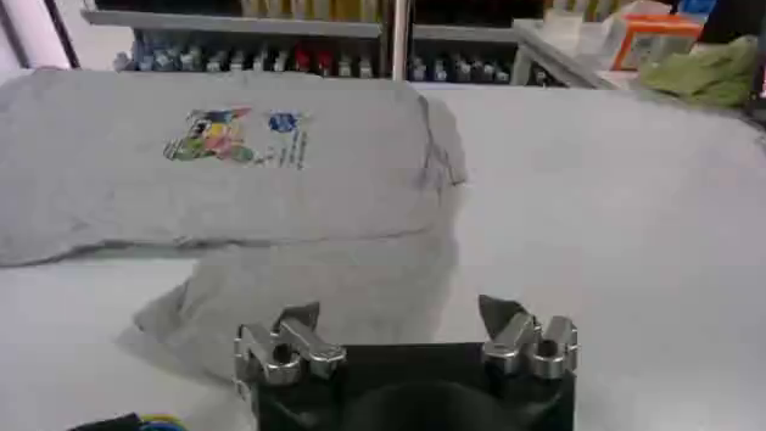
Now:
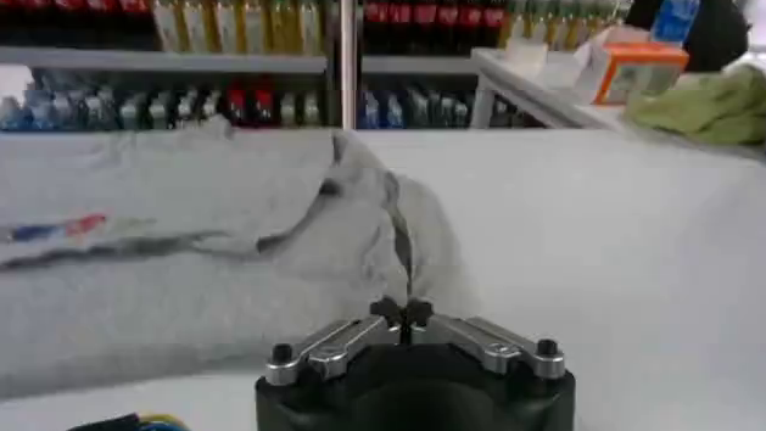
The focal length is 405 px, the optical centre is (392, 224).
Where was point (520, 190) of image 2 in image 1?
[524, 126]
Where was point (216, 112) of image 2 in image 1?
[284, 70]
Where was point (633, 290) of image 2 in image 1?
[585, 185]
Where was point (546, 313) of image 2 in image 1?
[520, 190]
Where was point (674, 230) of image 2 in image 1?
[633, 157]
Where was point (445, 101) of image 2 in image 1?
[487, 68]
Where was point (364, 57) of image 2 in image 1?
[415, 25]
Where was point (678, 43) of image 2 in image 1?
[703, 16]
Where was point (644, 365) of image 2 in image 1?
[574, 218]
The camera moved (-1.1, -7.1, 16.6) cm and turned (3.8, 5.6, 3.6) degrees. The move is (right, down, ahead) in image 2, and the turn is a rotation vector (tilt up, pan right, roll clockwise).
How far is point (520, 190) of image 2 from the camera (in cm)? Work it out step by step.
Match in image 1: (524, 126)
Lens distortion: small
Without the rotation = (524, 126) rotated by (-3.8, -5.6, -3.6) degrees = (475, 150)
Disparity in x = 475 − 520 = -45 px
Pixels from centre = 475 − 392 = 83 px
Depth = (focal length × move right − pixels from centre × move ahead) / disparity = (405 × (-1.1) − 83 × 16.6) / (-45) = (-445.5 − 1377.8) / (-45) = -1823.3 / (-45) = 40.5 cm
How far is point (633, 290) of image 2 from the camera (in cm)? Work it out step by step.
Match in image 1: (585, 185)
Lens distortion: small
Without the rotation = (585, 185) rotated by (-3.8, -5.6, -3.6) degrees = (536, 203)
Disparity in x = 536 − 633 = -97 px
Pixels from centre = 536 − 392 = 144 px
Depth = (focal length × move right − pixels from centre × move ahead) / disparity = (405 × (-1.1) − 144 × 16.6) / (-97) = (-445.5 − 2390.4) / (-97) = -2835.9 / (-97) = 29.2 cm
